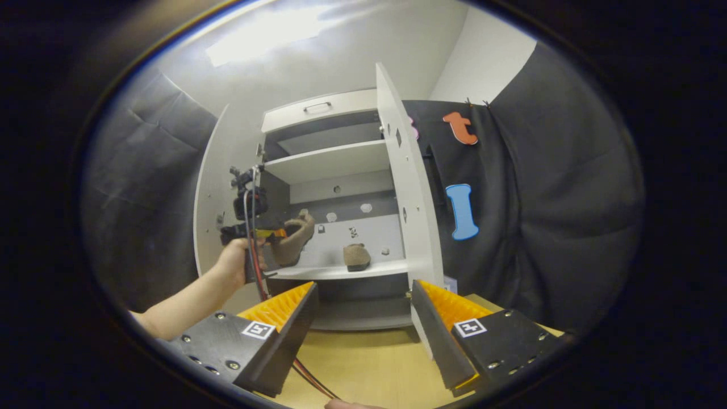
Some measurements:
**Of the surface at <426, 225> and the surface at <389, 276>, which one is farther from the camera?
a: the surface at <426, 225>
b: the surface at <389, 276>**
b

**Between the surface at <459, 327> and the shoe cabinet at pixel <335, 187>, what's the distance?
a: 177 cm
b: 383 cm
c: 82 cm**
c

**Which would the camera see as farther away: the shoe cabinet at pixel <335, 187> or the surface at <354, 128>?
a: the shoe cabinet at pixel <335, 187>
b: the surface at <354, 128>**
a

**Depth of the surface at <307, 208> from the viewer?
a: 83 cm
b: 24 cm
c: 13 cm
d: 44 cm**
a

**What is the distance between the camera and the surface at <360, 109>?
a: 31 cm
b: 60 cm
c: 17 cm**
b

